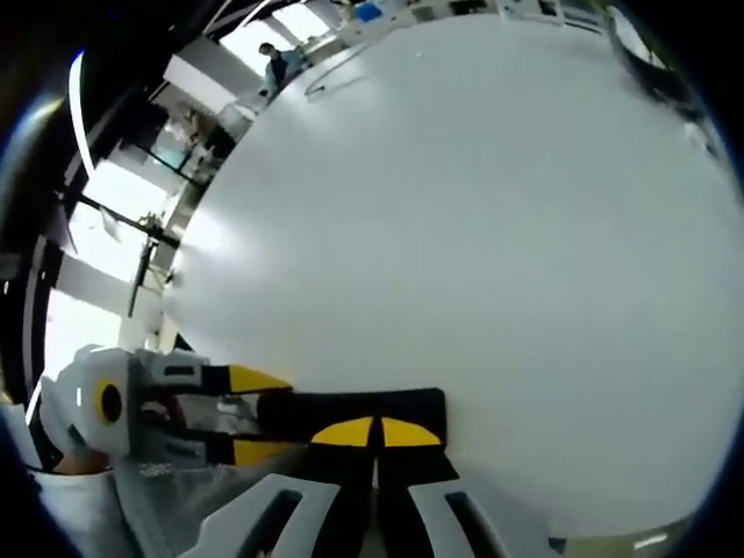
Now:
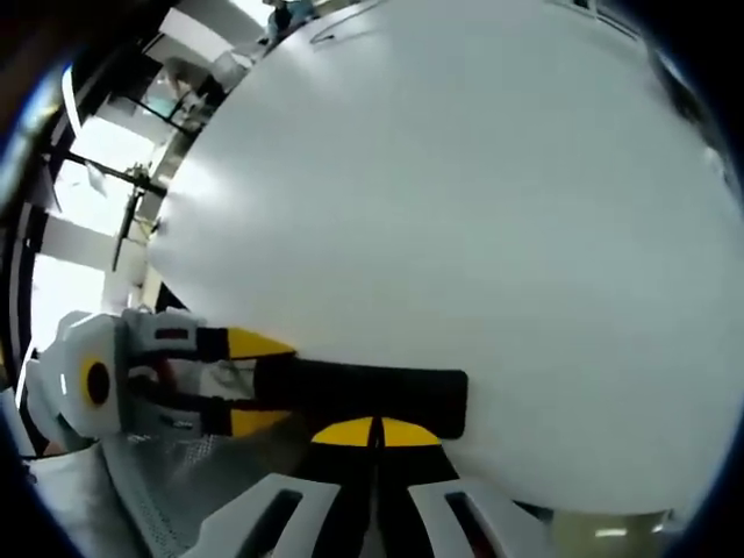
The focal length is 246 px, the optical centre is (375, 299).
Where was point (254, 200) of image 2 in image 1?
[257, 248]
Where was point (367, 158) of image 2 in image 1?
[356, 201]
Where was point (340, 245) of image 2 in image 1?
[333, 285]
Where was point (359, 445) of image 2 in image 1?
on the gripper
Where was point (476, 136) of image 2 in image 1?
[453, 165]
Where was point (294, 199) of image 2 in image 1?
[292, 245]
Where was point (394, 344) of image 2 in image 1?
[386, 376]
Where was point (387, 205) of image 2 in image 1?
[374, 242]
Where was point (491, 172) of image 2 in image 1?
[469, 197]
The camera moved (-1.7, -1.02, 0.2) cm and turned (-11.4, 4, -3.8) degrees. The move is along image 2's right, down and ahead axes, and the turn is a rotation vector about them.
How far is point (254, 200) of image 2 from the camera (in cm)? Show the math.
Match in image 1: (257, 248)
Lens distortion: too large to triangulate
Estimated depth ≈ 23.6 cm
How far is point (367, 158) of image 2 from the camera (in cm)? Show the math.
Match in image 1: (356, 201)
Lens distortion: too large to triangulate
Estimated depth ≈ 17.9 cm
